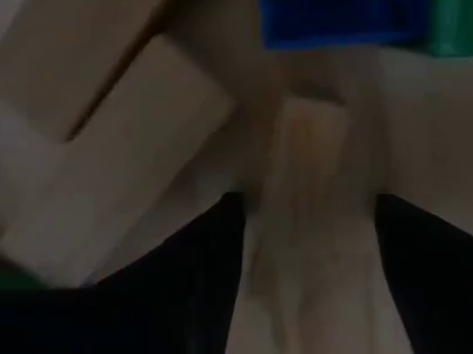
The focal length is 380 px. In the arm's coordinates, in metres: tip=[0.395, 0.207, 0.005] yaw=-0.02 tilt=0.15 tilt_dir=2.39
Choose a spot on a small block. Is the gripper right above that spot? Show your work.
Small block: at (312, 201)
Going straight down, the gripper lands at: (319, 211)
Error right in the picture ≈ -0.002 m
Error up in the picture ≈ 0.003 m
Picture right, in the arm's axes = (cos(yaw), sin(yaw)) = (cos(-0.02), sin(-0.02)) = (1.000, -0.020)
Picture up, in the arm's axes = (-sin(yaw), cos(yaw)) = (0.020, 1.000)
Move = error right * picture right + error up * picture up = -0.002 * (1.000, -0.020) + 0.003 * (0.020, 1.000) = (-0.002, 0.003) m
Goal = tip + move = (0.395, 0.207) + (-0.002, 0.003) = (0.393, 0.210) m
Length of the move = sqrt((-0.002)^2 + 0.003^2) = 0.004 m
Lined up (within 0.02 m)? 0.004 < 0.02, so yes
